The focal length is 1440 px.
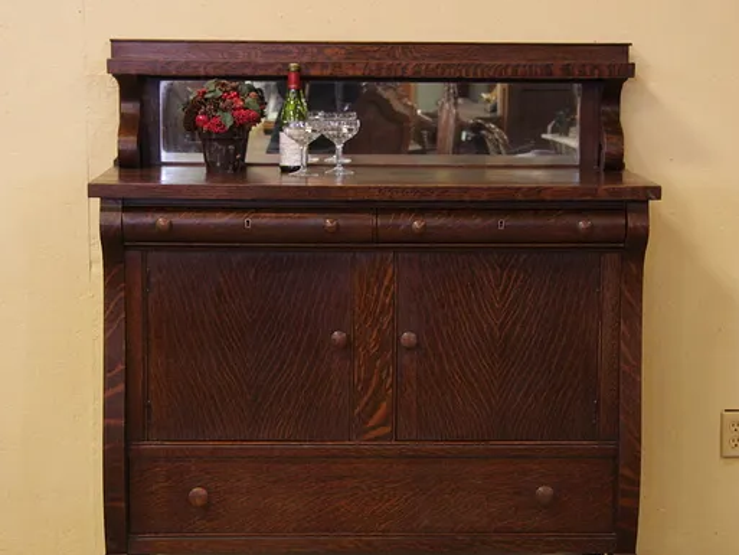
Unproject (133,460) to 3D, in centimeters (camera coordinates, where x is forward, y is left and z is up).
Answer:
(299, 49, -38)

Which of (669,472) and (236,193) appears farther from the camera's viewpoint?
(669,472)

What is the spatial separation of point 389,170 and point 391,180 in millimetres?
264

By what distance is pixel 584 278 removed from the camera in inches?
117

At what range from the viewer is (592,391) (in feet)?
9.87

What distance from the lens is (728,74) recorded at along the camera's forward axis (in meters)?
3.31

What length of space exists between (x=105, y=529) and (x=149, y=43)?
1.08m

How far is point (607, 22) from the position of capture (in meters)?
3.29

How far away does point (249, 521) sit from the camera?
3013 millimetres

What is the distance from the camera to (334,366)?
298 cm

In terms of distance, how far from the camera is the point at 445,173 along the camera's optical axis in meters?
3.19

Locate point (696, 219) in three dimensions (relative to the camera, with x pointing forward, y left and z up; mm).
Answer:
(3358, -764, 135)

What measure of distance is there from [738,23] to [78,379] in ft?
5.69

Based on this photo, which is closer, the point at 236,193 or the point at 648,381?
the point at 236,193

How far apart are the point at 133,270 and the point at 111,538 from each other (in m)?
0.56

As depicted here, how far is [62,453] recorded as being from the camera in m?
3.39

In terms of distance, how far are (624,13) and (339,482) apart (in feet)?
4.09

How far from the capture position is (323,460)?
3.00 meters

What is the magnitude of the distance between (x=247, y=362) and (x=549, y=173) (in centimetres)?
81

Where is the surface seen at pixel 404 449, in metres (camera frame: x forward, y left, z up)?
(3.00, -0.07, -0.36)
